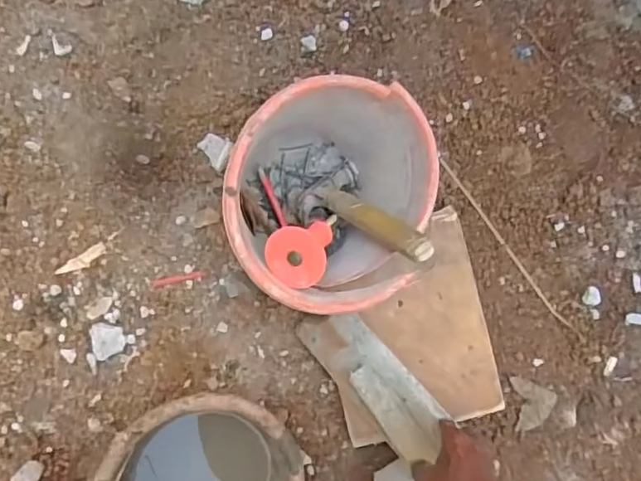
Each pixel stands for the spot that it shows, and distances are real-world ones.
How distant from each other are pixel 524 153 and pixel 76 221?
0.702 metres

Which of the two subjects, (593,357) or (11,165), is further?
(593,357)

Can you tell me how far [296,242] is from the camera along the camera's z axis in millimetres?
678

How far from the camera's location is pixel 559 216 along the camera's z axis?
2.998 feet

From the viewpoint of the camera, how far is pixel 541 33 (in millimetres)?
914

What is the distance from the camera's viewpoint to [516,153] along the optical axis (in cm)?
91.0

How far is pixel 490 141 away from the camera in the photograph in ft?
2.965

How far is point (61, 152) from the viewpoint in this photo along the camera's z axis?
2.687 feet

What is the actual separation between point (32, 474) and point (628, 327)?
954 mm

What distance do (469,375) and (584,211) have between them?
1.082 ft

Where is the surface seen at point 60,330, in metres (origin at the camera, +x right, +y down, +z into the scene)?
(-0.377, 0.131, 0.814)

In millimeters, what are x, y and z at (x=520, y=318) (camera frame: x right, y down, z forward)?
(324, 126, 909)

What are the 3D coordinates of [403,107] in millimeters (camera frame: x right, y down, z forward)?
(104, -167, 705)

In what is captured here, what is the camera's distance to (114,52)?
83.5cm

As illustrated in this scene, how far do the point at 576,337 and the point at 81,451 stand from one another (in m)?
0.789

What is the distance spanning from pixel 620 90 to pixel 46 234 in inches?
36.20

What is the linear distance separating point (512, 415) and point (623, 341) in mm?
229

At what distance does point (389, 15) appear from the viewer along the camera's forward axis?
0.901 metres

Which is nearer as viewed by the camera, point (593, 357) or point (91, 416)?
point (91, 416)

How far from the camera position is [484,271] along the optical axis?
0.901 meters

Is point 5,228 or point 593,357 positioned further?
point 593,357
